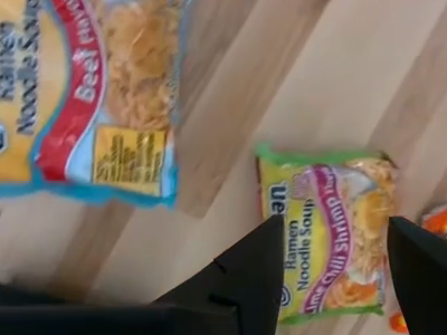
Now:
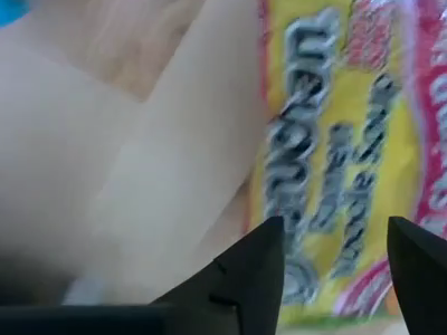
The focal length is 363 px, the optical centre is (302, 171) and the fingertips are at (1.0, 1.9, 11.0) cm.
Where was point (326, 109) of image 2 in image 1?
[287, 216]
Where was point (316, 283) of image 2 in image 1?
[290, 295]
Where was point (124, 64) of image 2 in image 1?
[194, 204]
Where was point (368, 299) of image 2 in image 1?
[317, 302]
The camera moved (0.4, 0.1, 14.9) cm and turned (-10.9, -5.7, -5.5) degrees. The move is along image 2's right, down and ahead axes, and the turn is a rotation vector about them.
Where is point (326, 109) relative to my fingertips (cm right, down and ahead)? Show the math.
In image 1: (287, 216)
Lens distortion: small
Without the rotation = (287, 216) rotated by (10.9, 5.7, 5.5) degrees = (322, 147)
Shift in y = 147 - 109 = 38 px
Pixels from centre = 147 - 171 = -24 px
Depth = (focal length * move down - pixels from centre * move ahead) / shift = (363 * 0.1 - (-24) * 14.9) / 38 = (36.3 - (-357.6)) / 38 = 393.9 / 38 = 10.4 cm
Right of the camera = (x - centre x) * depth / focal length = (326 - 302) * 10.4 / 363 = 0.7 cm
Down from the camera = (y - centre y) * depth / focal length = (109 - 171) * 10.4 / 363 = -1.8 cm
From the fingertips = (right, down, depth) - fingertips = (0.7, -1.8, 10.4) - (1.0, 1.9, 11.0) = (-0.3, -3.7, -0.6) cm
If I closed now, would that point be between the fingertips? no
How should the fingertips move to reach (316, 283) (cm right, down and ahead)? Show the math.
In image 1: (290, 295)
Lens distortion: small
Without the rotation = (290, 295) rotated by (10.9, 5.7, 5.5) degrees = (318, 222)
Shift in y = 222 - 283 = -61 px
Pixels from centre = 222 - 171 = 51 px
Depth = (focal length * move down - pixels from centre * move ahead) / shift = (363 * 0.1 - 51 * 14.9) / (-61) = (36.3 - 759.9) / (-61) = -723.6 / (-61) = 11.9 cm
Right of the camera = (x - centre x) * depth / focal length = (316 - 302) * 11.9 / 363 = 0.5 cm
Down from the camera = (y - centre y) * depth / focal length = (283 - 171) * 11.9 / 363 = 3.7 cm
From the fingertips = (right, down, depth) - fingertips = (0.5, 3.7, 11.9) - (1.0, 1.9, 11.0) = (-0.5, 1.8, 0.9) cm
If I closed now, would that point be between the fingertips? no
